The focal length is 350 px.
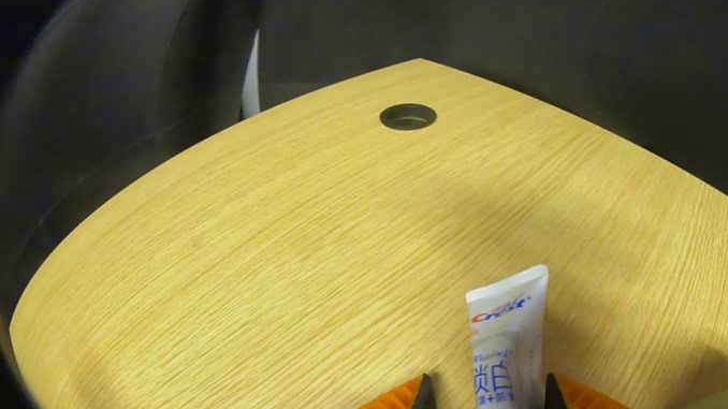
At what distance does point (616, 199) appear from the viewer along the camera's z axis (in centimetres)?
19.4

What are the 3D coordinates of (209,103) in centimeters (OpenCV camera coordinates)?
(-29.1, -19.9, 54.8)

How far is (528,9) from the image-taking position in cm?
23.7

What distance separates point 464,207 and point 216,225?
166 mm

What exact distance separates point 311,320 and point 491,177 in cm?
15.2

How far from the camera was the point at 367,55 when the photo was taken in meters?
0.414

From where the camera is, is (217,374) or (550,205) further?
(550,205)

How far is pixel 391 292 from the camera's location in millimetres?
168

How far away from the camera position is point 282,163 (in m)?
0.259

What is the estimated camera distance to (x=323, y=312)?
6.50 inches

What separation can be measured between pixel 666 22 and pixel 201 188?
385 millimetres

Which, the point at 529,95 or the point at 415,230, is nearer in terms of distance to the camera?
the point at 415,230

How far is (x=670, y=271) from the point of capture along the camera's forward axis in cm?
14.8

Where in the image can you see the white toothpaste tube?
(508, 391)

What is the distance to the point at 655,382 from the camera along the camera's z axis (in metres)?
0.103

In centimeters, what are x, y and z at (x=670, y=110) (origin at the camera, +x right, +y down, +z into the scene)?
(23.6, -9.8, 18.7)

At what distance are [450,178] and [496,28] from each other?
19.7cm

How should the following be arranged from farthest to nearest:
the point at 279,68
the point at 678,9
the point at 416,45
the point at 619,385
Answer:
the point at 279,68 → the point at 416,45 → the point at 678,9 → the point at 619,385
